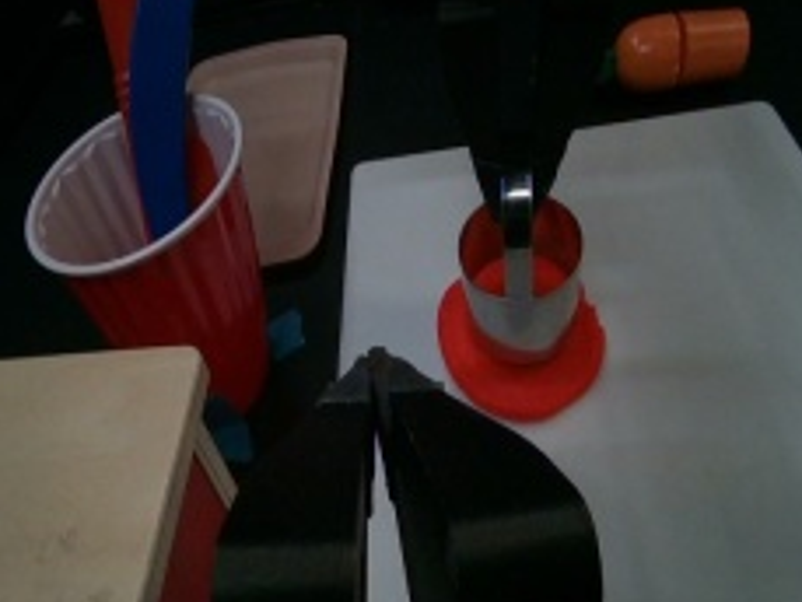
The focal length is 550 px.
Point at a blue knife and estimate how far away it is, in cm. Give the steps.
Position in the image: (162, 57)
Edge pixels: (129, 88), (182, 89)
Size in pixels = √((182 − 129)² + (89 − 88)²) = 53 px
Real size ≈ 2.4 cm
Distance from the camera = focal length × real size ÷ size in pixels = 550 × 2.4 ÷ 53 = 24.9 cm
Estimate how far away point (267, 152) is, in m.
0.43
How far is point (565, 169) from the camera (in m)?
0.36
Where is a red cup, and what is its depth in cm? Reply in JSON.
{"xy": [190, 295], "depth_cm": 23.2}
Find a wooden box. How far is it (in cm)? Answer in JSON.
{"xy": [36, 540], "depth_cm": 15.1}
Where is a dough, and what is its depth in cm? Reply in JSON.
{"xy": [527, 358], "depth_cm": 25.8}
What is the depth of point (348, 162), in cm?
40.9
